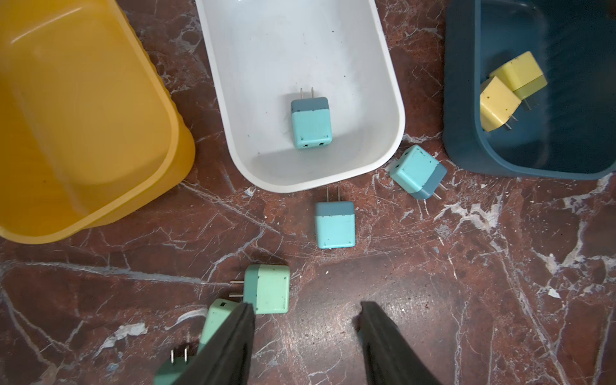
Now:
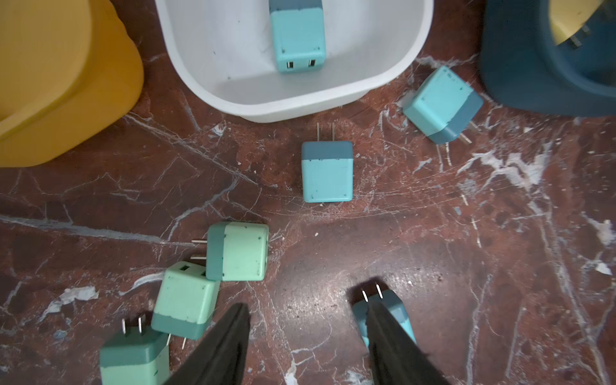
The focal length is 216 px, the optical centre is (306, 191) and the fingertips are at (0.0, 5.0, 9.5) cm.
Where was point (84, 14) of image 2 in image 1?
[174, 128]
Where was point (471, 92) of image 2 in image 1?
[437, 164]
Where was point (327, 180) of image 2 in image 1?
[335, 231]
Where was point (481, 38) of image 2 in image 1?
[443, 121]
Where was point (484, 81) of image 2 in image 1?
[447, 152]
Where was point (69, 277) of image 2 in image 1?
[123, 315]
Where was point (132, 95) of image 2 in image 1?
[187, 169]
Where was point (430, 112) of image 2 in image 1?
[409, 179]
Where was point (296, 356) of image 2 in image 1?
[312, 379]
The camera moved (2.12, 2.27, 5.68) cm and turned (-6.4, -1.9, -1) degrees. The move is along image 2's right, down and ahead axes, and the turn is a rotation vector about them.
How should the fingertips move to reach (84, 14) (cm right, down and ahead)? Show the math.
Same point in image 1: (174, 128)
Lens distortion: small
Without the rotation = (174, 128) rotated by (6.4, 1.9, 1) degrees = (180, 100)
Shift in x = 180 - 84 = 96 px
Pixels from centre = 180 - 306 = -126 px
Depth = (focal length * move right - pixels from centre * move ahead) / shift = (216 * 2.12 - (-126) * 5.68) / 96 = (457.92 - (-715.68)) / 96 = 1173.6 / 96 = 12.2 cm
Right of the camera ~ -12.6 cm
Down from the camera ~ -9.4 cm
From the fingertips = (right, down, depth) - fingertips = (-12.6, -9.4, 12.2) - (0.0, 5.0, 9.5) = (-12.6, -14.4, 2.7) cm
Between the fingers? no
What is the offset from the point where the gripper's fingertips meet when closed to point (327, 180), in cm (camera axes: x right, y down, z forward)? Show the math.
Same point in image 1: (335, 231)
Lens distortion: small, but non-square pixels can throw off triangulation
Depth ~ 17.1 cm
Right of the camera = (x - centre x) * depth / focal length = (327 - 306) * 17.1 / 216 = 1.7 cm
Down from the camera = (y - centre y) * depth / focal length = (180 - 191) * 17.1 / 216 = -0.9 cm
From the fingertips = (right, down, depth) - fingertips = (1.7, -0.9, 17.1) - (0.0, 5.0, 9.5) = (1.7, -5.9, 7.6) cm
Between the fingers? no
